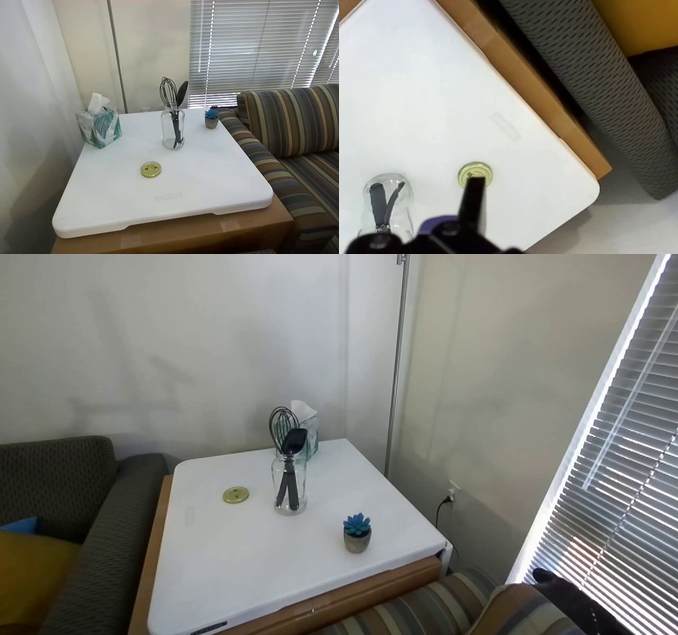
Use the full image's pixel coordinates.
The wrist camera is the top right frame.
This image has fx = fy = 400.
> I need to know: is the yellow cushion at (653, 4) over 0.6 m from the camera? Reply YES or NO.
YES.
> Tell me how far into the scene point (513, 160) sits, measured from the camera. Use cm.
The camera is 76.6 cm from point (513, 160).
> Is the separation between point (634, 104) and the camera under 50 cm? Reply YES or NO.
NO.
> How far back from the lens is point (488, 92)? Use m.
Its depth is about 0.676 m.
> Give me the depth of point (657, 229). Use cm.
98.4 cm from the camera.
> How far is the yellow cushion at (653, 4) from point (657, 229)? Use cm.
Approximately 55.3 cm.
